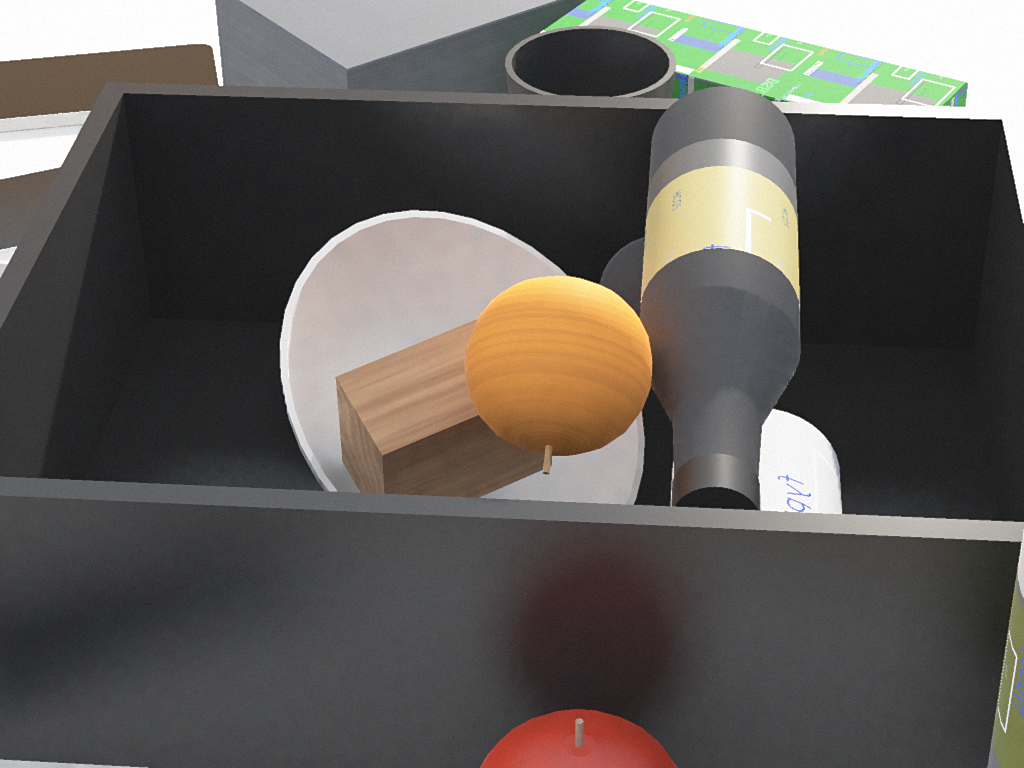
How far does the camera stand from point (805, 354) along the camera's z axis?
99.0 cm

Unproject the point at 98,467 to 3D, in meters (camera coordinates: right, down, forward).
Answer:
(-0.175, 0.035, 0.926)

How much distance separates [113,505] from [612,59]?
41.1 centimetres

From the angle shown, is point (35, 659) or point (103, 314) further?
point (103, 314)

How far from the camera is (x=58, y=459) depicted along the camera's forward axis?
881mm

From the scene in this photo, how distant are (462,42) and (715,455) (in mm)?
443

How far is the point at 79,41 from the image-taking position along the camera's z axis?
127.9 centimetres

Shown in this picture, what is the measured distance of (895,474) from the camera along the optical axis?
915mm

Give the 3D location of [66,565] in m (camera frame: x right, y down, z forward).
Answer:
(-0.149, 0.061, 0.731)

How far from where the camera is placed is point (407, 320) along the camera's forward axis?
906 millimetres

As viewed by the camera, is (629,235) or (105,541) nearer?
(105,541)

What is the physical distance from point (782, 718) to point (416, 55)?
483 millimetres

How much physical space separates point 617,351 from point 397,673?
13.4 cm

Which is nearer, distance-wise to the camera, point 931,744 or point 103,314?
point 931,744

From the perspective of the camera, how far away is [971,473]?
0.91m

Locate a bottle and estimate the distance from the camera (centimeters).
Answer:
(721,286), 78.9 centimeters

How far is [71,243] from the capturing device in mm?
887

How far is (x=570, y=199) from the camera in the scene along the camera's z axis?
3.172ft
